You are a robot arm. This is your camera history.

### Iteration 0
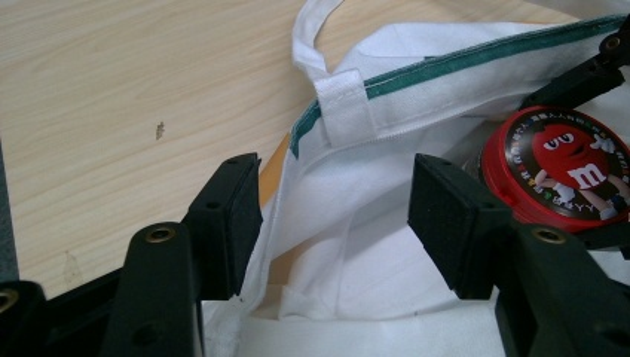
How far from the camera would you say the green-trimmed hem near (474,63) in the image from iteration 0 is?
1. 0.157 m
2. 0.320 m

1.


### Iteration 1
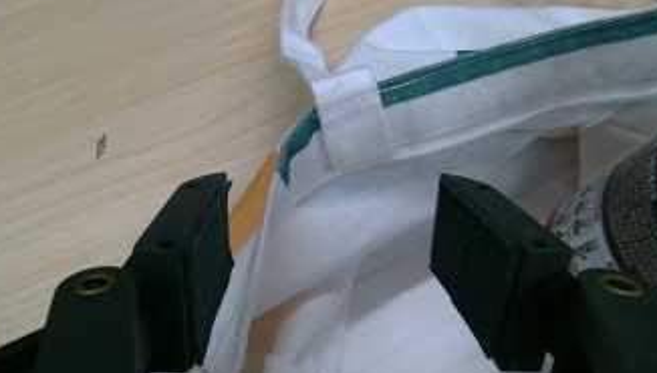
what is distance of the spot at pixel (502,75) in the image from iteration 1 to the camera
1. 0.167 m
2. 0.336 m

1.

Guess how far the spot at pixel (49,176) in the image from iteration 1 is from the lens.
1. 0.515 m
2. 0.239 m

2.

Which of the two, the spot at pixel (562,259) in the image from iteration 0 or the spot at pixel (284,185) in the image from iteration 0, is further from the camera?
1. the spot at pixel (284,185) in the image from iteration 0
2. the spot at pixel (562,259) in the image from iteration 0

1.

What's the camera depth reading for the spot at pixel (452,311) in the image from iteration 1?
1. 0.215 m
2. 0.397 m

1.

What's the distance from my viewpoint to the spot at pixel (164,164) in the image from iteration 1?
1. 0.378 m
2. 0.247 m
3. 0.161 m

2.

